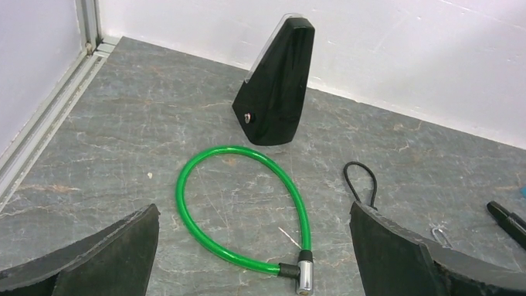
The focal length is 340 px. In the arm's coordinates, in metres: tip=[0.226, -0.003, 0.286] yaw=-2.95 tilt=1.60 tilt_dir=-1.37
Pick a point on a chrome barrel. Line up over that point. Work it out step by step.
Chrome barrel: at (303, 270)
Spot straight below the gripper: below the picture
Offset right in the picture ≈ 0.129 m
Offset up in the picture ≈ 0.103 m
Picture right, in the arm's axes = (cos(yaw), sin(yaw)) = (cos(-2.95), sin(-2.95)) = (-0.982, -0.190)
Picture up, in the arm's axes = (-sin(yaw), cos(yaw)) = (0.190, -0.982)
Move = offset right × picture right + offset up × picture up = 0.129 × (-0.982, -0.190) + 0.103 × (0.190, -0.982) = (-0.107, -0.126) m
Goal = tip + move = (0.226, -0.003) + (-0.107, -0.126) = (0.119, -0.129) m
Distance to move = √((-0.107)² + (-0.126)²) = 0.165 m
Lined up already (within 0.02 m)? 0.165 ≥ 0.02, so no
